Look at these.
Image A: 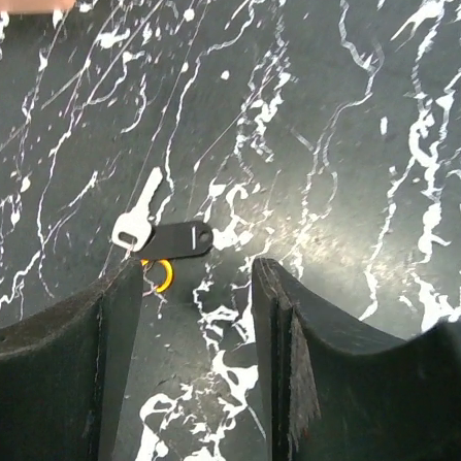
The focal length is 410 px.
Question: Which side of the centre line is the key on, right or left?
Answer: Left.

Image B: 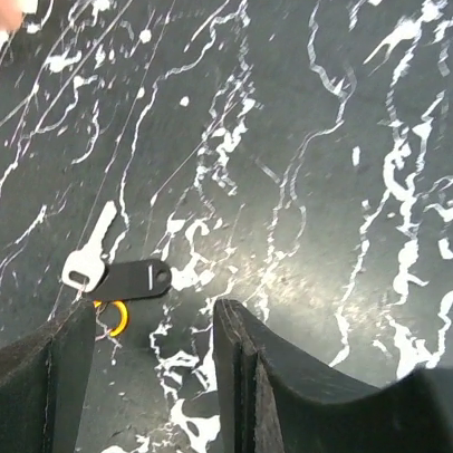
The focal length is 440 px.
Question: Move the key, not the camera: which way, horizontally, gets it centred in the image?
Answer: Right.

